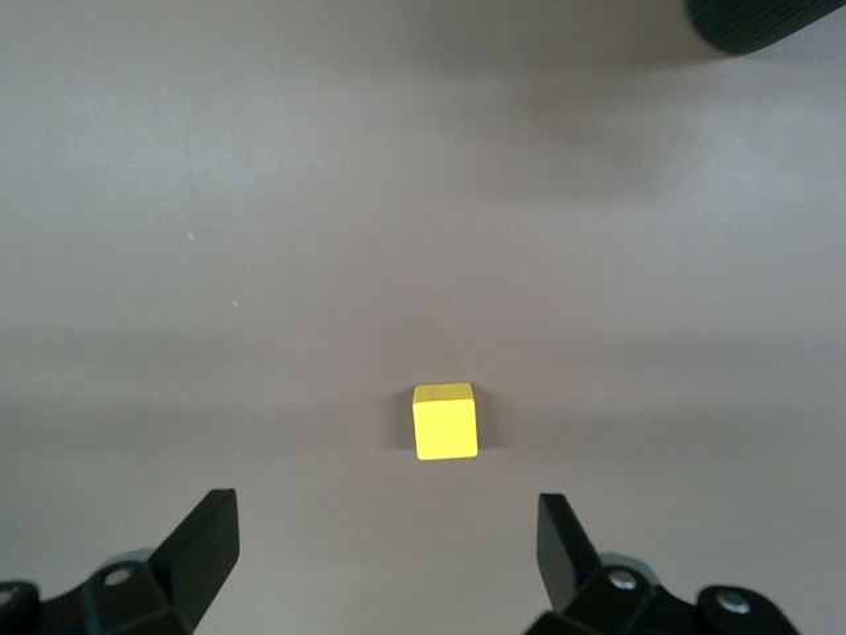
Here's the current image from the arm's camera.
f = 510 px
Suppose a gust pushed the dark ribbed cylinder seen at x=738, y=27 leftward in the camera's view. Would that bring it nearer to the block seen at x=444, y=406 side to side?
Yes.
Would it be wrong to say the gripper is to the left of the dark ribbed cylinder seen at x=738, y=27 in the wrist camera image?
No.
If your eyes travel up the frame, which of the dark ribbed cylinder seen at x=738, y=27 or the block seen at x=444, y=406 is the final one they meet?
The dark ribbed cylinder.
